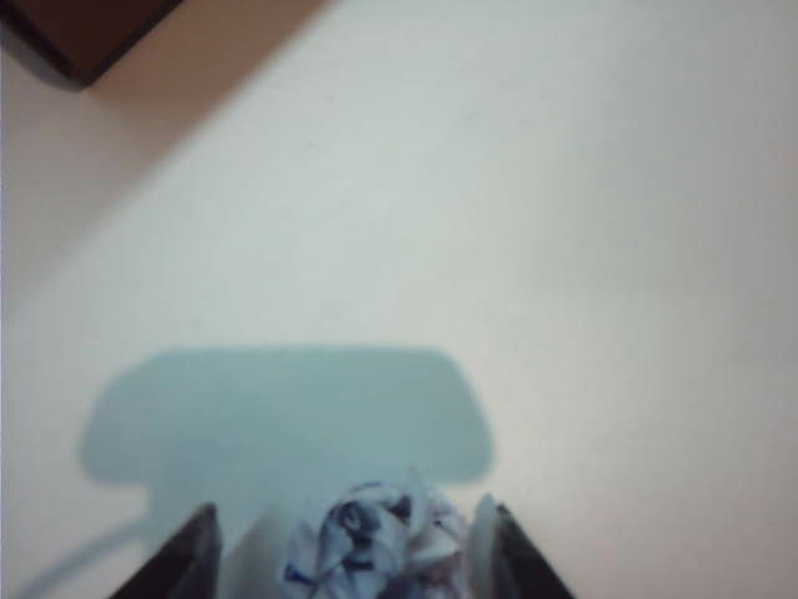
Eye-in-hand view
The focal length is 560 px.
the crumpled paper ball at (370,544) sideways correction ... Right: 3 mm.
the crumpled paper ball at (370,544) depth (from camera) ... 90 mm.
